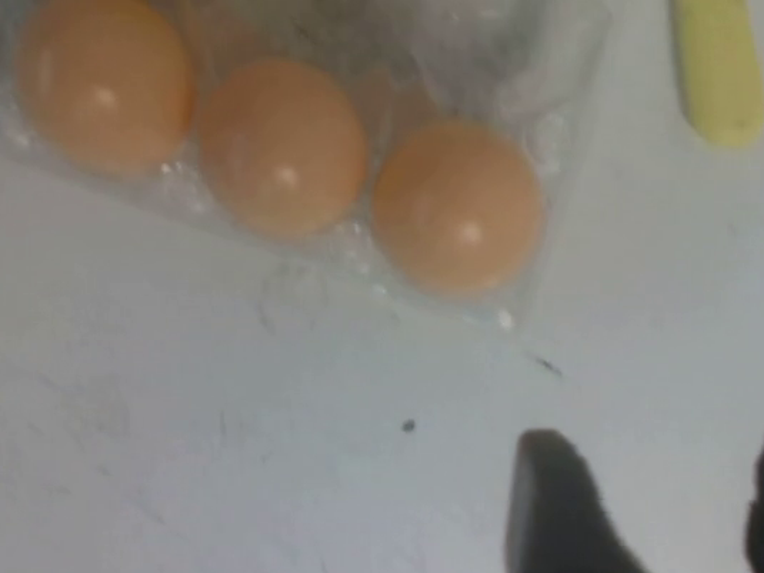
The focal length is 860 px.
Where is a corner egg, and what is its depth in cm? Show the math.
Location: (459, 205)
Edge pixels: (395, 144), (520, 269)
Size in pixels = sqrt((520 - 395)^2 + (269 - 144)^2) = 177 px
Physical size: about 4.6 cm
Depth = focal length * physical size / size in pixels = 860 * 4.6 / 177 = 22.4 cm
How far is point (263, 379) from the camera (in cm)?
27.3
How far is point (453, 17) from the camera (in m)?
0.25
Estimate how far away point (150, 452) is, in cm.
27.8
